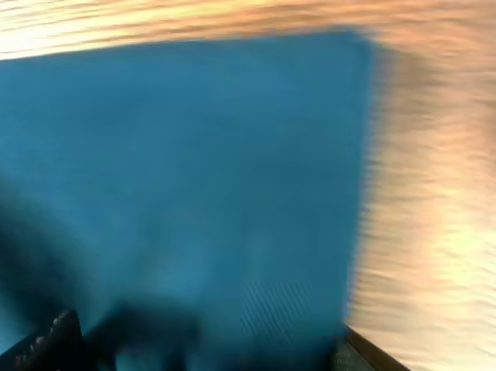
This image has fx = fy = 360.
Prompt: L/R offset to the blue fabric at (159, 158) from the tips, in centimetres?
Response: Something like 1.2 centimetres to the left.

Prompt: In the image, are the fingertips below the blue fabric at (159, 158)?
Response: Yes.

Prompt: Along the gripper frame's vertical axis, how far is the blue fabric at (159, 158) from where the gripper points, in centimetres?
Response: It's 3.8 centimetres up.

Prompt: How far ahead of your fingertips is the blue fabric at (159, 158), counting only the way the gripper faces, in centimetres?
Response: 2.9 centimetres along the approach axis.

